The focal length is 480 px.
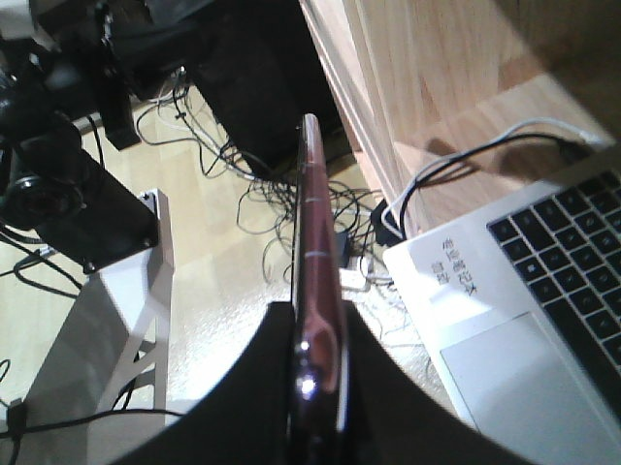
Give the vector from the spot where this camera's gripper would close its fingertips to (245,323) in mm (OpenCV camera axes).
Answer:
(-195, 256, 1194)

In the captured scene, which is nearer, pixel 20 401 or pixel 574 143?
pixel 574 143

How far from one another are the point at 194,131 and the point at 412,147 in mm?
1458

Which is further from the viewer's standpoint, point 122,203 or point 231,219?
point 231,219

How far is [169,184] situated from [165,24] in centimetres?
135.1

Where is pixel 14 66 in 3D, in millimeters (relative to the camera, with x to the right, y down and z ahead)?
(-223, -113, 354)

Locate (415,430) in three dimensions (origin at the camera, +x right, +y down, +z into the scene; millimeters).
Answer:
(14, 29, 66)

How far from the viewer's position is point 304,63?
1.349 meters

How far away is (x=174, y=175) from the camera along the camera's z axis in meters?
1.704

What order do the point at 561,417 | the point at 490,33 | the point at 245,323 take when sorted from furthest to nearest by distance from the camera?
the point at 245,323 > the point at 490,33 > the point at 561,417

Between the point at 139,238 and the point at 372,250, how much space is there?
902mm

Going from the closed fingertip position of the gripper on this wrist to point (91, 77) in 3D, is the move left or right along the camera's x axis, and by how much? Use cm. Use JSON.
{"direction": "left", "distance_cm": 17.3}

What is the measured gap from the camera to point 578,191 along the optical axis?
0.395 metres

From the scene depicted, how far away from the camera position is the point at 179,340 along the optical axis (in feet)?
4.392

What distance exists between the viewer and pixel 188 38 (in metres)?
0.398

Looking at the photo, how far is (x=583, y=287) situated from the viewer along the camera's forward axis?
1.174 ft

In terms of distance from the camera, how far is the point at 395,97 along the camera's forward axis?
1.461ft

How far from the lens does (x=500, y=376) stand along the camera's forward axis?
1.128ft

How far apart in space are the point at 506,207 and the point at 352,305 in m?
0.330

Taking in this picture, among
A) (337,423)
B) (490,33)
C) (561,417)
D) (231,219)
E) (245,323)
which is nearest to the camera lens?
(337,423)

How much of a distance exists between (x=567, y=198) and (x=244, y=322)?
104.9 centimetres

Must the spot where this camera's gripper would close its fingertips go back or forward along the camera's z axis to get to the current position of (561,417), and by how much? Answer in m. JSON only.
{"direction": "forward", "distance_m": 0.199}

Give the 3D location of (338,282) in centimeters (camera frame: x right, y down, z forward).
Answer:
(0.5, 1.5, 10.9)

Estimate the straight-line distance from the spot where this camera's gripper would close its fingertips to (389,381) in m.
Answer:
0.042

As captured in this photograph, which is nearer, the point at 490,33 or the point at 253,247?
the point at 490,33

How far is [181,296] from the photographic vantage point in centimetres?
141.5

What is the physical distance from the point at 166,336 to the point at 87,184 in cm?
18.3
